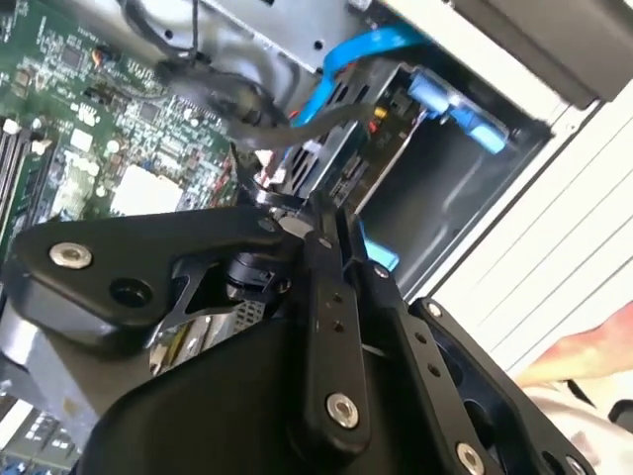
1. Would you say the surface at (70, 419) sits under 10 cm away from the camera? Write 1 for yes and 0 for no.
1
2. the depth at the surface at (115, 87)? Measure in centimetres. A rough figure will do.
Roughly 28 cm.
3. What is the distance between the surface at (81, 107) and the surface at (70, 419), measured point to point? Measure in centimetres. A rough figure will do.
Roughly 29 cm in a straight line.
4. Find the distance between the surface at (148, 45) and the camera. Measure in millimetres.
The camera is 279 mm from the surface at (148, 45).
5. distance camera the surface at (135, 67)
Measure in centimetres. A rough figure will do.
That's 28 cm.
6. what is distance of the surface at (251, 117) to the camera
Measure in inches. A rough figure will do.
Depth: 12 in.
